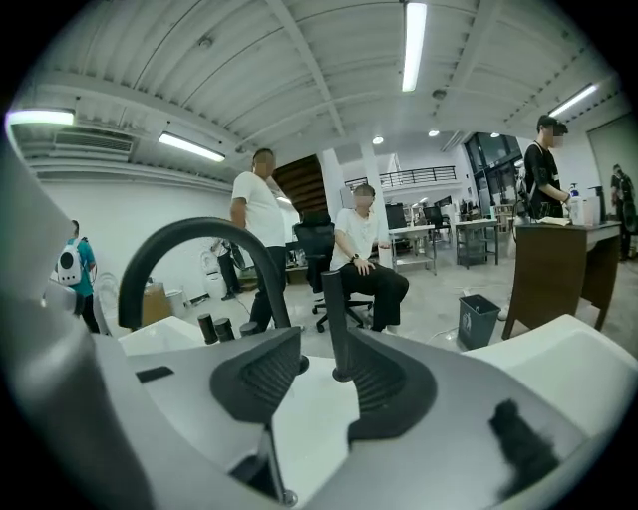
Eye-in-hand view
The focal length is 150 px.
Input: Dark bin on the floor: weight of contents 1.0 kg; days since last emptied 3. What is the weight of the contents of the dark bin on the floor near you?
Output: The contents of the dark bin weigh 1.0 kg.
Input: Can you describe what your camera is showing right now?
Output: I see a fisheye view of a bright workshop or office with a white ceiling and strip lights, several people standing and one sitting on an office chair, desks in the background, and black gripper parts in the foreground.
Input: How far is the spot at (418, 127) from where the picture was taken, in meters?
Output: 2.15 m
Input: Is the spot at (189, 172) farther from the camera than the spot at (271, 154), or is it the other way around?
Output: the spot at (189, 172)
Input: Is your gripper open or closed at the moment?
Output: My gripper looks open, with a gap between its two black jaws.
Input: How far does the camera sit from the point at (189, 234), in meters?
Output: 0.13 m
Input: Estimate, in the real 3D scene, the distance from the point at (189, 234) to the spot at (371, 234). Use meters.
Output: 1.35 m
